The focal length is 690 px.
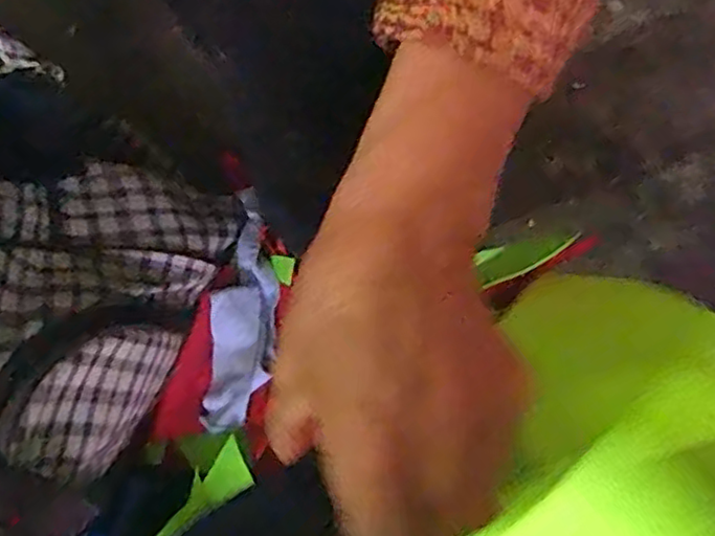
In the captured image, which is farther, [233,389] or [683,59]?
[683,59]

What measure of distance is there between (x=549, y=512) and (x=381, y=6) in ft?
0.607

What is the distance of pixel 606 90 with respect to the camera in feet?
1.934

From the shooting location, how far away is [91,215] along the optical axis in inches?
16.89

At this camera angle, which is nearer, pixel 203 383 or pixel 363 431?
pixel 363 431

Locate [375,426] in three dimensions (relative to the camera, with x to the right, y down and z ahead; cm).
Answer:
(0.5, 4.7, 20.7)

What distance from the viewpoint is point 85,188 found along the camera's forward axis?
43.4 cm

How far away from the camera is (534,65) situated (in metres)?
0.241

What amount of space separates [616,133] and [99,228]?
16.37 inches

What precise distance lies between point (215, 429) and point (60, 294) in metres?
0.141

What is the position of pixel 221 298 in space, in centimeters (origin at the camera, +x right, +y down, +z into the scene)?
(-9.1, 2.1, 46.4)

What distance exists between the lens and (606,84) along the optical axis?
1.936 ft

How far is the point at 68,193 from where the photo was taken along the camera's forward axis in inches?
16.88

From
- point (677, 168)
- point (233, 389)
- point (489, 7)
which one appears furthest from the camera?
point (677, 168)

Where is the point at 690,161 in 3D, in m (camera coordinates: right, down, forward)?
(0.272, -0.087, 0.568)

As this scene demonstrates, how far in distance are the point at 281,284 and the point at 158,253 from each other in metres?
0.086

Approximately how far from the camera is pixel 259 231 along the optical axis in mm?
492

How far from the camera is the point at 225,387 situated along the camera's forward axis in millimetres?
462

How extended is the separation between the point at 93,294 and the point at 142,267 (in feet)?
0.144

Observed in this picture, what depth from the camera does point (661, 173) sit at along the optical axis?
0.569 m

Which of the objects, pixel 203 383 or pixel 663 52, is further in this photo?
pixel 663 52

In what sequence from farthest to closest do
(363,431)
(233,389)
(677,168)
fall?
(677,168)
(233,389)
(363,431)

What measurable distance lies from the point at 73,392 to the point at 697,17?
56.6cm
